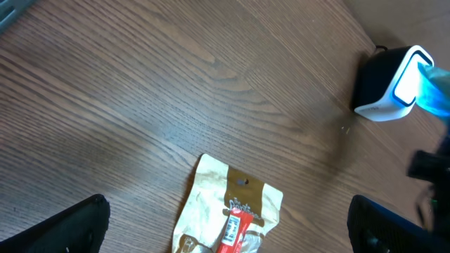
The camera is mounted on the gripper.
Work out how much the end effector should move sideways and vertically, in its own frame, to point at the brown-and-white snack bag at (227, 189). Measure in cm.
Right by 0.2 centimetres / down by 12.7 centimetres
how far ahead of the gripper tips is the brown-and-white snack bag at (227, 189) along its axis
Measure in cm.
15.6 centimetres
